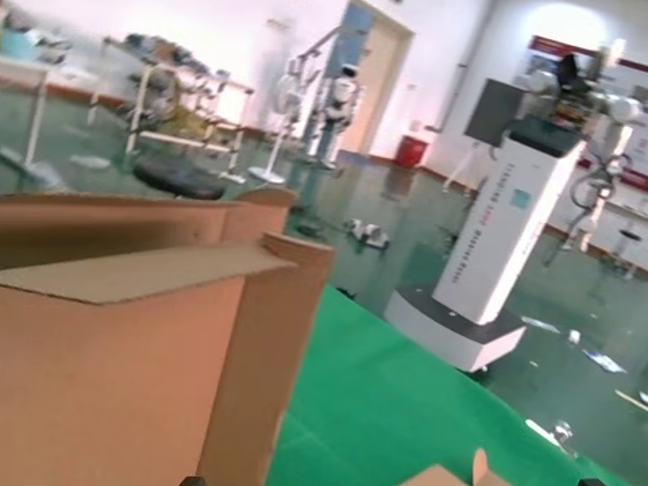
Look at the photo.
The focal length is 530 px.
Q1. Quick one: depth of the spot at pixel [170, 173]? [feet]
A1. The spot at pixel [170, 173] has a depth from the camera of 6.1 feet.

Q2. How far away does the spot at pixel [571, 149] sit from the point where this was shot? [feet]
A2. The estimated depth of the spot at pixel [571, 149] from the camera is 7.4 feet.

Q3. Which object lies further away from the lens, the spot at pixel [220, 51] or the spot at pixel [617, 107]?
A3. Between the spot at pixel [220, 51] and the spot at pixel [617, 107], the one lying at greater depth is the spot at pixel [220, 51].

